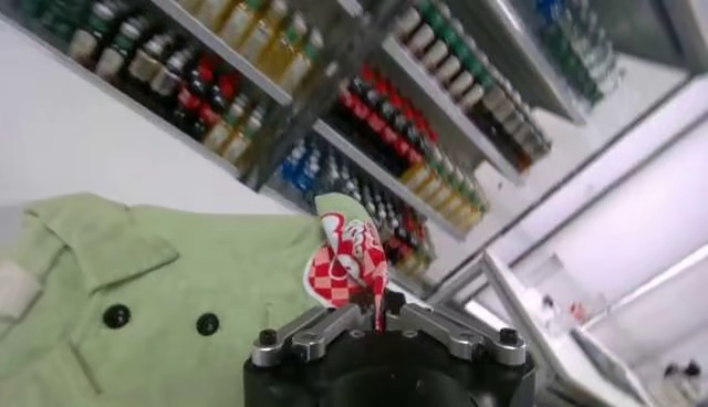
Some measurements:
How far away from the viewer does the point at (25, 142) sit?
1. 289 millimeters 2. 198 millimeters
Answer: 1
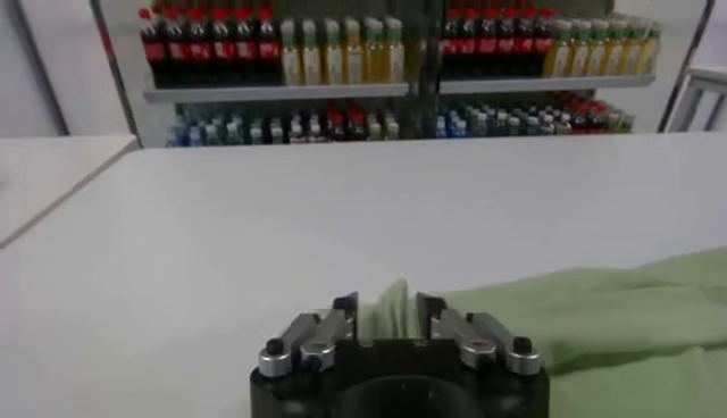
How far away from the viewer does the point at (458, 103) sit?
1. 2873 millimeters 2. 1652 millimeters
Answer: 2
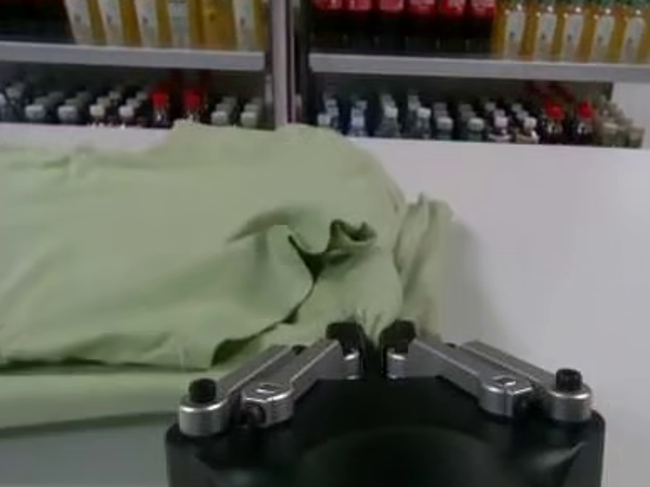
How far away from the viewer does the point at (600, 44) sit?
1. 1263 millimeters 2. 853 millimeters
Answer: 1
